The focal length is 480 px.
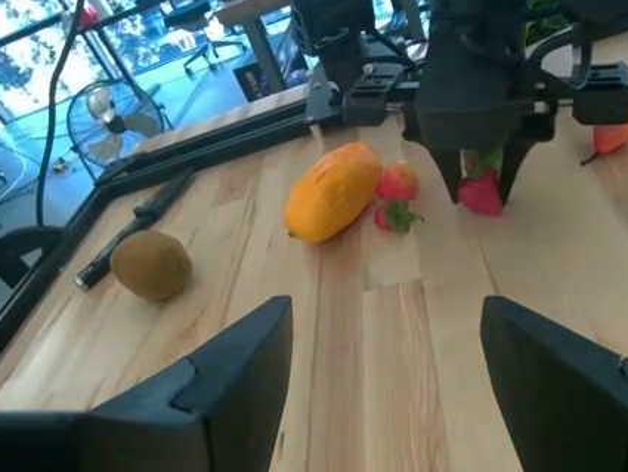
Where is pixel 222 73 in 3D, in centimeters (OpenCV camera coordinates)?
(-70.8, -127.1, 379.7)

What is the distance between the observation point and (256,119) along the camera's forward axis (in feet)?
2.11

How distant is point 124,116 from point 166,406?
338.8 centimetres

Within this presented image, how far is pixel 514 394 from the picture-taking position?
8.7cm

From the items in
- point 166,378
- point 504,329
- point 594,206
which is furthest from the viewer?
point 594,206

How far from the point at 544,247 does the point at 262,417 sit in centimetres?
27.5

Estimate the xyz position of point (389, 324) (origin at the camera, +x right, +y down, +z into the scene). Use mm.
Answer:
(49, 57, 307)

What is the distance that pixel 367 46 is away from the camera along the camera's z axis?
54.4cm

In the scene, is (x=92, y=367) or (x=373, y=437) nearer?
(x=373, y=437)

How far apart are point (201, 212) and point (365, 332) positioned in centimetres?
28.8

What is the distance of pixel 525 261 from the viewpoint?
0.988 ft

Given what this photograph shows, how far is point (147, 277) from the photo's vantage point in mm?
410

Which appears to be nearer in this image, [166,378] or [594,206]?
[166,378]

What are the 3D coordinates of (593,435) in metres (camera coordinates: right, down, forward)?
(0.039, 0.028, 0.064)

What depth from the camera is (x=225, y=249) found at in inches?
18.02

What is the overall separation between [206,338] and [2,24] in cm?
461.5

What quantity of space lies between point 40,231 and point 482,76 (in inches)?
20.65

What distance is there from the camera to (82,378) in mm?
391

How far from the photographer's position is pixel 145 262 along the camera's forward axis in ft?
1.34

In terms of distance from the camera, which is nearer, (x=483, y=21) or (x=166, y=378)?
(x=166, y=378)

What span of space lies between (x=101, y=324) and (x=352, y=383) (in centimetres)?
26.2

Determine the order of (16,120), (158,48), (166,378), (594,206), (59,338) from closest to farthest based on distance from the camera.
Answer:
(166,378), (594,206), (59,338), (158,48), (16,120)

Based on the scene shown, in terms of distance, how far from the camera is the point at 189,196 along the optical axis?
583mm
